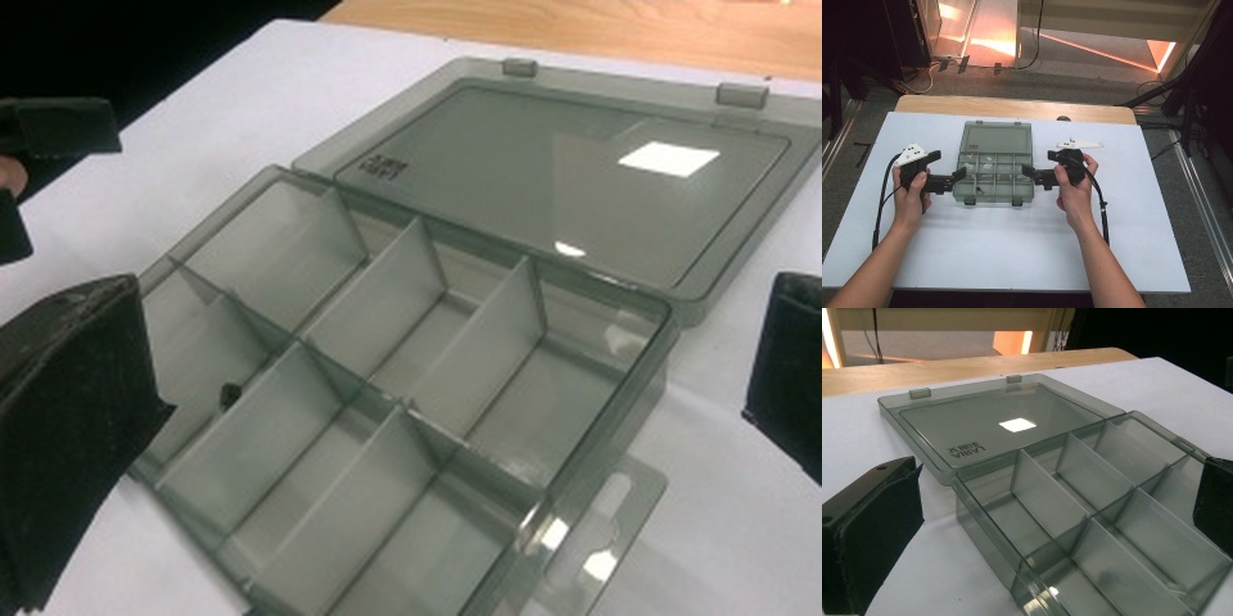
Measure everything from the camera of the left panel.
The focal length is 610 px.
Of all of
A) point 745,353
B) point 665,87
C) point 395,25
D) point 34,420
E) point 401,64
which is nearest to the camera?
point 34,420

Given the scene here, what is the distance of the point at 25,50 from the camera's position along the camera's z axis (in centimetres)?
58.6

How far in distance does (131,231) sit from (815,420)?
371 millimetres

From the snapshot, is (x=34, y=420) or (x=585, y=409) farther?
(x=585, y=409)

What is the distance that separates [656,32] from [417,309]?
258 millimetres

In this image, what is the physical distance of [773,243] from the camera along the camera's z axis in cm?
22.1

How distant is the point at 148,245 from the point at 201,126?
0.399ft

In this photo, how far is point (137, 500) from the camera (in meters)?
0.233

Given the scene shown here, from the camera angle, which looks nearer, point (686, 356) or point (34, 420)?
point (34, 420)

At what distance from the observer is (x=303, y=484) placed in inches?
8.43

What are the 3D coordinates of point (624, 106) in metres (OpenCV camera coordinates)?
(0.104, -0.099, 0.295)

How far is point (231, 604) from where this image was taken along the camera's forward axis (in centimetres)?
19.4

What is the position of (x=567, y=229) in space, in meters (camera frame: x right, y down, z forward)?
(0.066, -0.033, 0.254)

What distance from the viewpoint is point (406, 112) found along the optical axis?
0.339 meters

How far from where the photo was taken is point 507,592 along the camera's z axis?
0.138 m

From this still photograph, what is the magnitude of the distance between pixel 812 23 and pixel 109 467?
401 millimetres

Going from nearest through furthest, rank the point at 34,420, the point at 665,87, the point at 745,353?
the point at 34,420 → the point at 745,353 → the point at 665,87

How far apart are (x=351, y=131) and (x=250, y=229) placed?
0.077 meters

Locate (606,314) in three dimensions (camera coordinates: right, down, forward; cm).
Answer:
(6.5, 0.2, 20.0)

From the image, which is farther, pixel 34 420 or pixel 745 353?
pixel 745 353

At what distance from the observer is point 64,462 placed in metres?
0.067

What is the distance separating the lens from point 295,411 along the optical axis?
0.211 m

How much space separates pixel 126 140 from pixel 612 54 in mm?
351
